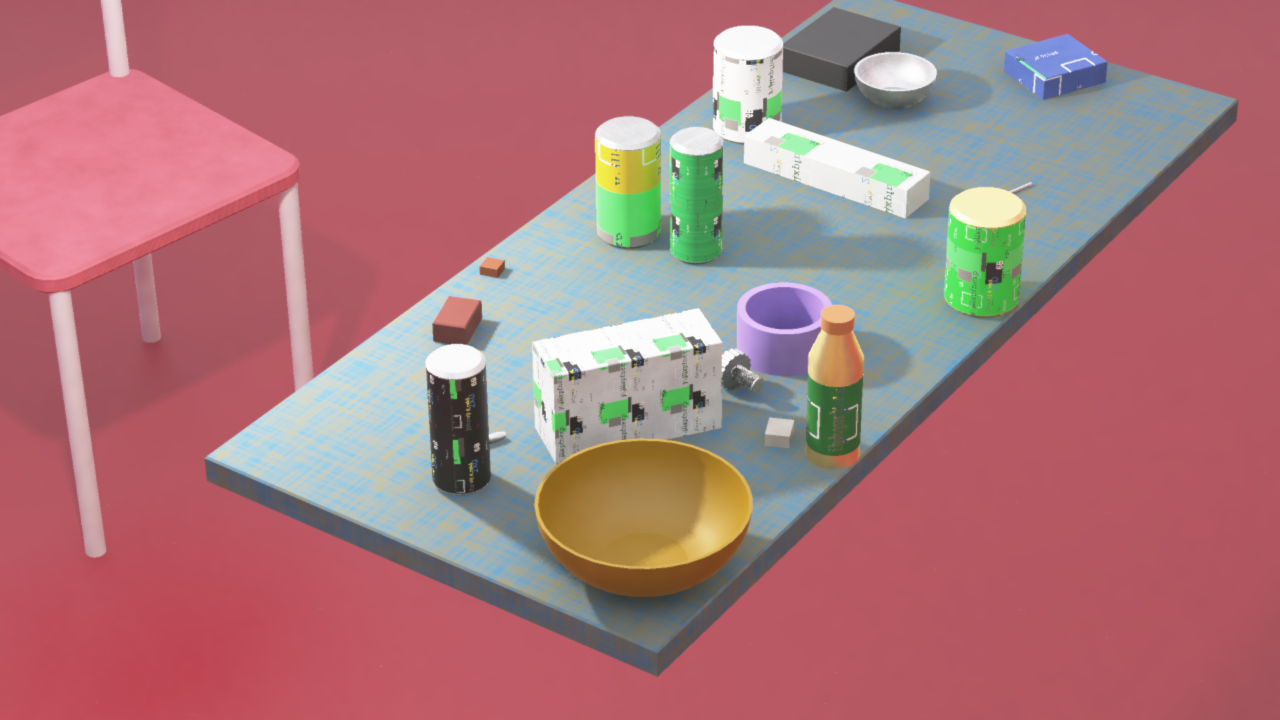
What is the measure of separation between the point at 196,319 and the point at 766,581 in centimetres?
108.7

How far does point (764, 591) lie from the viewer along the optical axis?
12.812 ft

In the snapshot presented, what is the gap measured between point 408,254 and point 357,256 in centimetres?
8.2

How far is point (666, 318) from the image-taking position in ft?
8.74

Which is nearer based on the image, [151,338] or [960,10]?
[151,338]

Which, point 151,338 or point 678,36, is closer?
point 151,338

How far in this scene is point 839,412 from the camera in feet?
8.52

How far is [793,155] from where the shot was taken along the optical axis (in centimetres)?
304.8

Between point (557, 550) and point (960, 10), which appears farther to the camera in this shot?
point (960, 10)

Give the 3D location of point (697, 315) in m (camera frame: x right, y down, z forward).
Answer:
(0.053, -0.041, 2.669)

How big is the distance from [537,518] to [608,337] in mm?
244

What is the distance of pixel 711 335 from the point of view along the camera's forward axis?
2.64 meters

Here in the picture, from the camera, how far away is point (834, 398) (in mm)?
2587

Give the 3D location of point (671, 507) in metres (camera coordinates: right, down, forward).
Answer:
(0.028, 0.131, 2.558)

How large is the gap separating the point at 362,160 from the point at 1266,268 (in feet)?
4.95

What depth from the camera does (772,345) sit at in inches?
107.87

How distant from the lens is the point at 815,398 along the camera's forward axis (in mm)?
2597

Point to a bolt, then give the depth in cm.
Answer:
(739,372), 271.9 cm
